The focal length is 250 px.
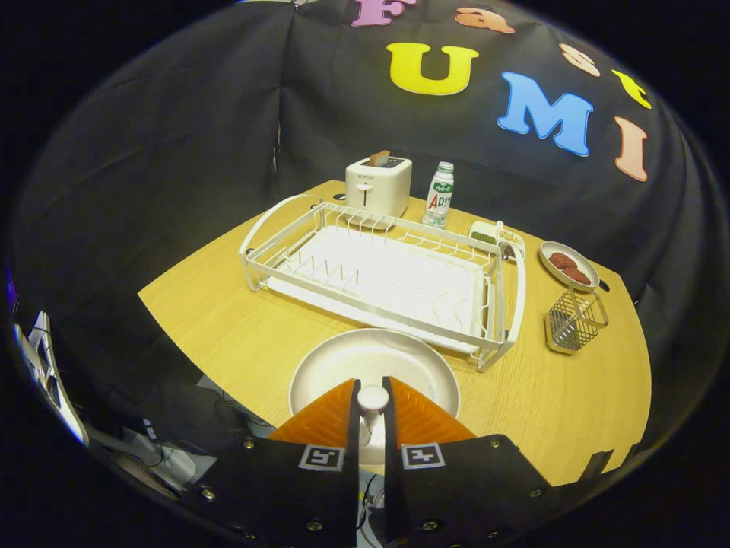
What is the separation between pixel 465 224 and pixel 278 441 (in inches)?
27.81

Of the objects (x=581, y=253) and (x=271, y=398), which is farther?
(x=581, y=253)

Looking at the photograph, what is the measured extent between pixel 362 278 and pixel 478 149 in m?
0.677

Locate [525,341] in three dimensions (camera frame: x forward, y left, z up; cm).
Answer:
(31.5, -24.7, -11.7)

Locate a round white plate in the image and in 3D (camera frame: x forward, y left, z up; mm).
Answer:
(330, 369), at (277, 42, -131)

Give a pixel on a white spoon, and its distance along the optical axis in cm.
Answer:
(372, 399), 10.8 cm

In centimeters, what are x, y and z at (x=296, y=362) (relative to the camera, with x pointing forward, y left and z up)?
(28.3, 8.6, -12.5)

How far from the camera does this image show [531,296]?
407 millimetres

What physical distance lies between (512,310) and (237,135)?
1063 millimetres

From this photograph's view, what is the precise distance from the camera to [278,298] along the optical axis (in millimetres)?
390

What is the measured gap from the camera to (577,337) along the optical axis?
11.33 inches

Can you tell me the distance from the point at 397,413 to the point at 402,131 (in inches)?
36.21

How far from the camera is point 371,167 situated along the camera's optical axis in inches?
20.29

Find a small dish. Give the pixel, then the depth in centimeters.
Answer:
(496, 237), 57.2 centimeters

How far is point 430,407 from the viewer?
10.2 centimetres

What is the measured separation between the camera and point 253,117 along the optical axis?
72.3 cm

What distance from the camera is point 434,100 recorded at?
62.4 centimetres

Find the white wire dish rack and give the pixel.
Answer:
(307,262)

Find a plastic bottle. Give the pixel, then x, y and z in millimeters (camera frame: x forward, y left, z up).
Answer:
(439, 195), at (527, -169, 206)

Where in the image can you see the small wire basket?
(572, 321)

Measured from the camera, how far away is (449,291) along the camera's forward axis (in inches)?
15.93

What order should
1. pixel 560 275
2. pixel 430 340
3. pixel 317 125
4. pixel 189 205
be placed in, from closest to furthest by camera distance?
pixel 430 340 < pixel 560 275 < pixel 189 205 < pixel 317 125

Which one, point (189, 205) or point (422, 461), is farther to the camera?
point (189, 205)
